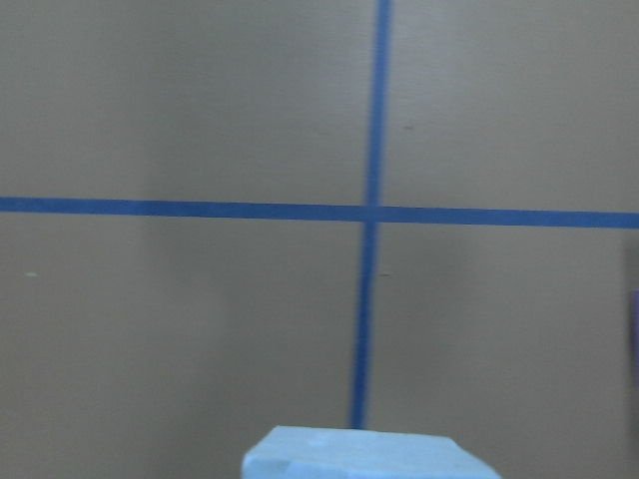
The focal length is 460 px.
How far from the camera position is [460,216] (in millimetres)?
293

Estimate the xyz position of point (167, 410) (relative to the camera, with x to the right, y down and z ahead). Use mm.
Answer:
(-95, 108, 286)

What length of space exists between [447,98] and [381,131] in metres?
0.048

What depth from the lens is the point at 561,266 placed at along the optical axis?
0.289m

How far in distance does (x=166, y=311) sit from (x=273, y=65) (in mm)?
175

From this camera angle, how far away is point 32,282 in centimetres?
29.5

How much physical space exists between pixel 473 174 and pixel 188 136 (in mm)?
187

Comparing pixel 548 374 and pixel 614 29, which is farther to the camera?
pixel 614 29

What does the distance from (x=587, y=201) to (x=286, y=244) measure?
19.4 centimetres

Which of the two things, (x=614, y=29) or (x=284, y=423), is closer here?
(x=284, y=423)

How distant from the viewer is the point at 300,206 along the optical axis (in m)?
0.296

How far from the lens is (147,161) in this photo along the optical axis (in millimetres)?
301

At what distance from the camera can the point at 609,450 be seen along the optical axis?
277 millimetres

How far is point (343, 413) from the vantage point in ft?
0.927

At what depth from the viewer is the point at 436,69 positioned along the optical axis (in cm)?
30.3

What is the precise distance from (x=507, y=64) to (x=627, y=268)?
151 mm

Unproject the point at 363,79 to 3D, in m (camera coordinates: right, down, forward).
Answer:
(0.029, -0.104, 0.303)

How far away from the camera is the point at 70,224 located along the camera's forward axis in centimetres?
29.8

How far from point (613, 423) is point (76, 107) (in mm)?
396

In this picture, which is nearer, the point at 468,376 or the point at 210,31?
the point at 468,376

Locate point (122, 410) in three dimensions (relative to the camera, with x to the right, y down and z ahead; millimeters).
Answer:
(-123, 108, 287)
